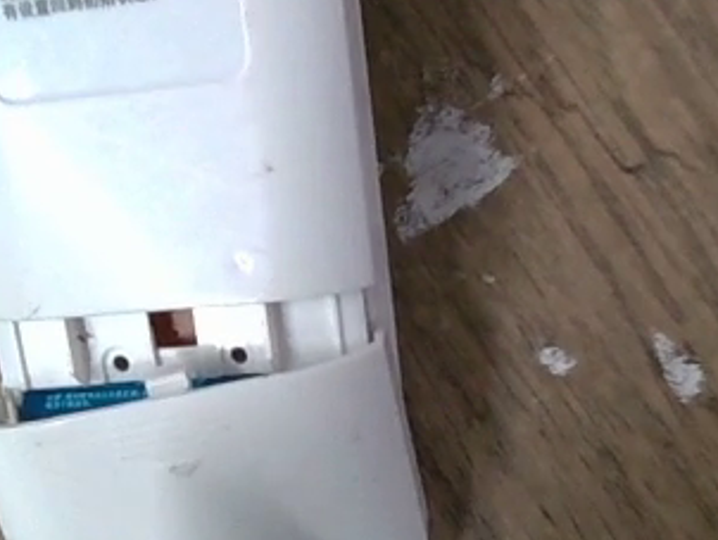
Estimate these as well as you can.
Looking through the camera, the spot at pixel (631, 215) is about 0.13 m away.
Comparing the spot at pixel (303, 279) with the spot at pixel (445, 15), the nearer to the camera is the spot at pixel (303, 279).
The spot at pixel (169, 36) appears at a camera distance of 0.11 m.
The estimated distance from the spot at pixel (169, 36) to the spot at pixel (564, 196) is 0.06 m.
distance from the spot at pixel (303, 279) to the spot at pixel (374, 274) is roughly 0.01 m
The distance from the spot at pixel (445, 15) to the spot at pixel (631, 215) is 0.04 m.
Seen from the camera, the spot at pixel (564, 196) lies at a depth of 0.13 m.
